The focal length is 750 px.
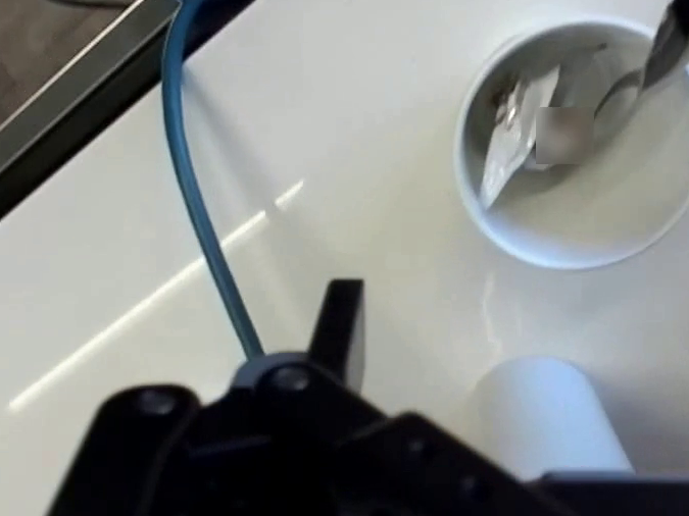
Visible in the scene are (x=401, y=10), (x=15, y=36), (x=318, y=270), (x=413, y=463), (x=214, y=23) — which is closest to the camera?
(x=413, y=463)

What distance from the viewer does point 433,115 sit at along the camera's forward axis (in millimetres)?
366

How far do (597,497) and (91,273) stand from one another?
0.37m

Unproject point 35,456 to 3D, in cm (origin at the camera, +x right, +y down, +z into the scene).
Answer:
(-18.4, 11.9, 47.8)

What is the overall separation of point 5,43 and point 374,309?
44.40 inches

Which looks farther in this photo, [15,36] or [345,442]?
[15,36]

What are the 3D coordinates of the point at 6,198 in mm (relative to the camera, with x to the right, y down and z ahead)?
(-201, -36, 472)

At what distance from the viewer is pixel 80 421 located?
464mm

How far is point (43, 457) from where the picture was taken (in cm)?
47.8

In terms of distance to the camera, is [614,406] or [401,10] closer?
[401,10]

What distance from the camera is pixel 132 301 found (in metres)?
0.43

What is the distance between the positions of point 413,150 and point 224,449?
0.28 meters

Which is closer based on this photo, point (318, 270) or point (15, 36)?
point (318, 270)

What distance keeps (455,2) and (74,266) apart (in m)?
0.25

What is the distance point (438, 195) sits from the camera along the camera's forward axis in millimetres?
382

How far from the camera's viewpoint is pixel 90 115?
44.8 cm

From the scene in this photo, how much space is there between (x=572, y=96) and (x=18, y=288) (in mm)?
314

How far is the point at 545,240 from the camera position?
0.36 metres

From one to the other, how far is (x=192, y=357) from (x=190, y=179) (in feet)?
0.40

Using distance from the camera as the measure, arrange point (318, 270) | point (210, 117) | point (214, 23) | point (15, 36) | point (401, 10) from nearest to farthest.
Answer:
point (401, 10), point (210, 117), point (318, 270), point (214, 23), point (15, 36)

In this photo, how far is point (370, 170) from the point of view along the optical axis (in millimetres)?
382

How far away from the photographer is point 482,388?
0.41 metres

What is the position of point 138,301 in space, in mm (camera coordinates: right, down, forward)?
(-112, 24, 427)
